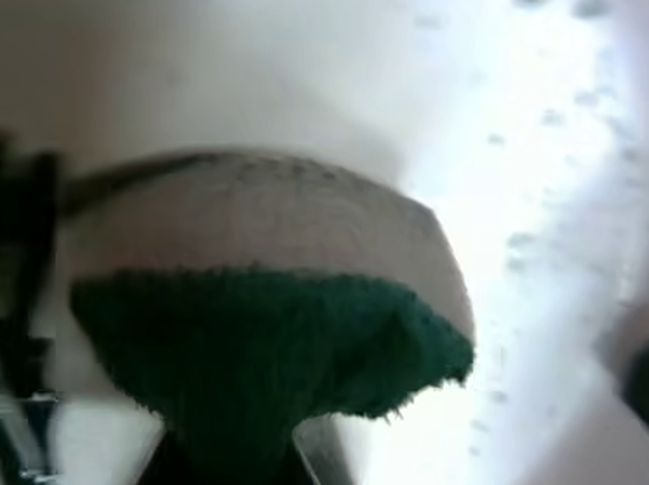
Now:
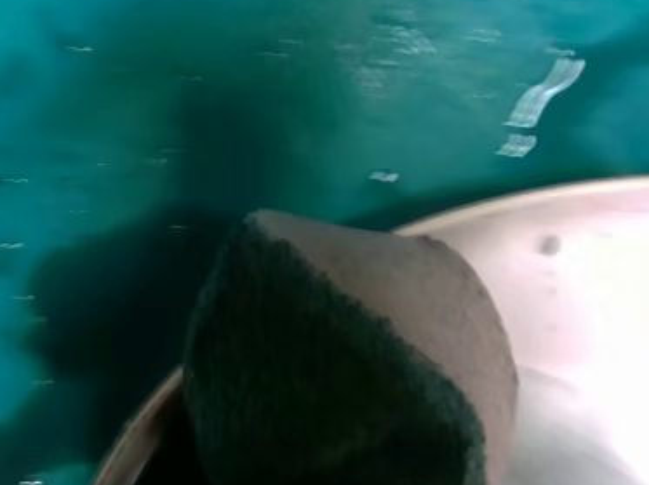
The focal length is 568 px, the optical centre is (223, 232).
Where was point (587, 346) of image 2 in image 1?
[238, 105]
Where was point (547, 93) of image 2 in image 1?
out of view
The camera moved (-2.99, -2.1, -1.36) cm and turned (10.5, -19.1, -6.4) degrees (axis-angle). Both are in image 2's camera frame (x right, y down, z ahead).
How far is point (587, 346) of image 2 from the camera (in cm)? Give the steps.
In image 1: (238, 105)
Lens distortion: small
Without the rotation = (238, 105) rotated by (-10.5, 19.1, 6.4) degrees = (443, 220)
Shift in x = 443 − 587 = -144 px
Pixels from centre = 443 − 223 = 220 px
Depth = (focal length × move right − pixels from centre × move ahead) ÷ shift = (568 × (-2.99) − 220 × (-1.36)) ÷ (-144) = (-1698.32 − (-299.2)) ÷ (-144) = -1399.12 ÷ (-144) = 9.7 cm
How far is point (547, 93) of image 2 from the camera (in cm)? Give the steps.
In image 1: out of view, so can't triangulate
Depth ≈ 9.1 cm
